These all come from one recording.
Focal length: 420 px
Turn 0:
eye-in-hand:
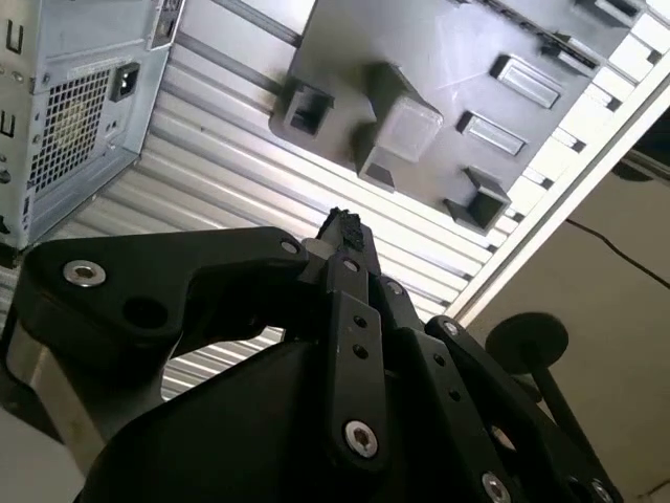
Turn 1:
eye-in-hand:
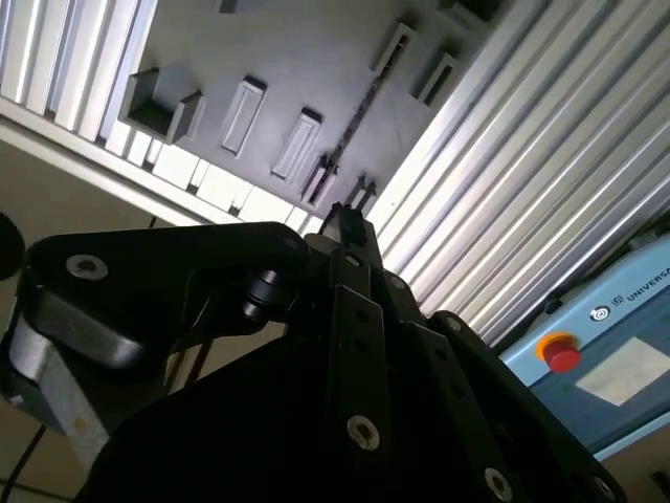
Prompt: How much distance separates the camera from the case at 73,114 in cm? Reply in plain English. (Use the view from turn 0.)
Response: Approximately 24.2 centimetres.

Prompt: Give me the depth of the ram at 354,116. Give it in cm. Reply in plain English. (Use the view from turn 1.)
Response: I'd estimate 31.4 centimetres.

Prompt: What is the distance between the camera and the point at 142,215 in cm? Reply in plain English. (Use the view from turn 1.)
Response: I'd estimate 36.8 centimetres.

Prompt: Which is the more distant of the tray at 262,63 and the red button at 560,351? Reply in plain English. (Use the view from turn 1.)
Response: The farther one is the red button.

